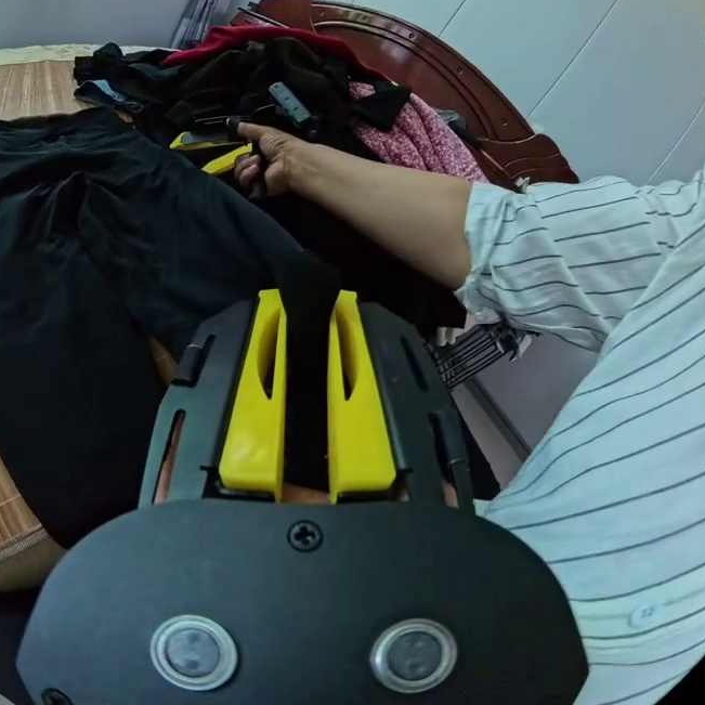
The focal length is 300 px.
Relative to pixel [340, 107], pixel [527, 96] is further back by 360 mm.
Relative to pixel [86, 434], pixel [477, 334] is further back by 1061 mm.
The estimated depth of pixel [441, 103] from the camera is 1229 mm.
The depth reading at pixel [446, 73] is 1123 mm.
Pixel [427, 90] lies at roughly 1221 mm from the camera.
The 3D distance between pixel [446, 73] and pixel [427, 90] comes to 149 mm.
